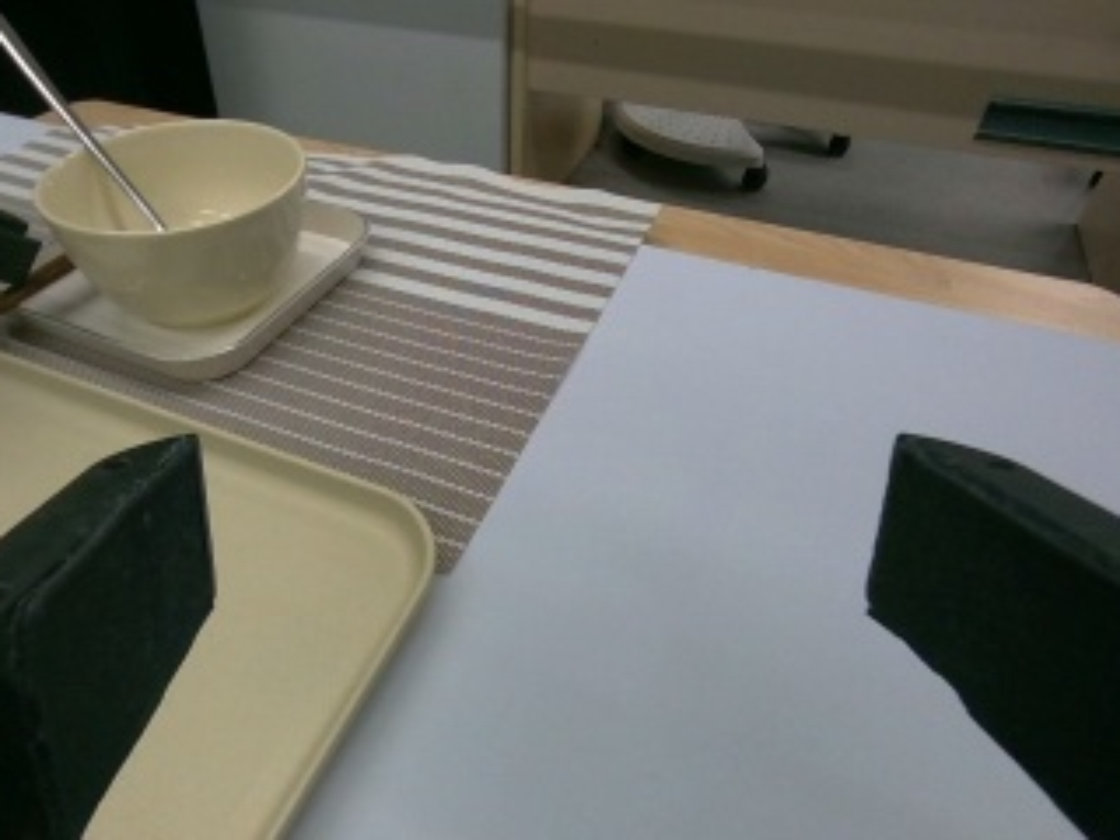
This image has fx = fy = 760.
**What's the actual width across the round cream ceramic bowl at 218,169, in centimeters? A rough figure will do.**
10 centimeters

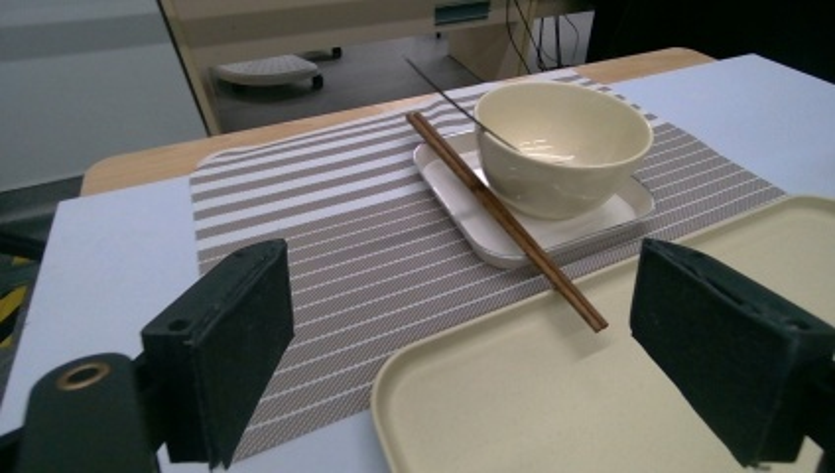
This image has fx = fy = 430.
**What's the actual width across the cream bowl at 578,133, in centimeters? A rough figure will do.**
11 centimeters

